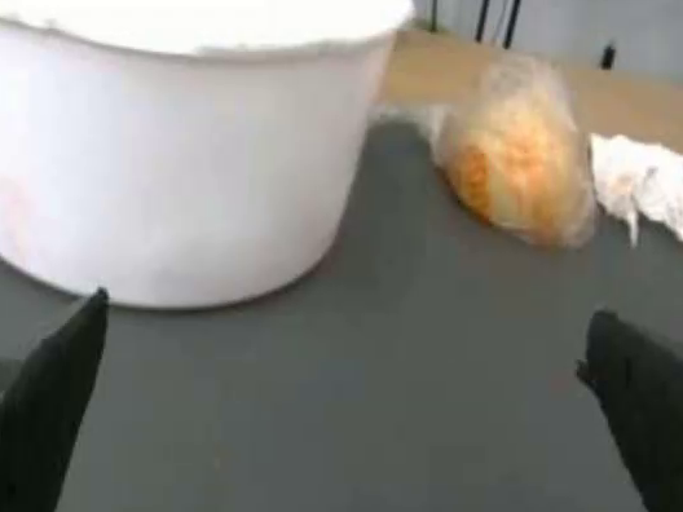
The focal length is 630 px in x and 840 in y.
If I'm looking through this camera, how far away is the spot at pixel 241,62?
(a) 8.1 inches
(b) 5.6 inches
a

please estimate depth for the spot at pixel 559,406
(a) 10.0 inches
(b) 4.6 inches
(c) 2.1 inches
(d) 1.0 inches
a

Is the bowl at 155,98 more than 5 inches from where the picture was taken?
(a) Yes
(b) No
a

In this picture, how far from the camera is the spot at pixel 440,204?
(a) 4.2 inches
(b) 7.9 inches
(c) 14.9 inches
c

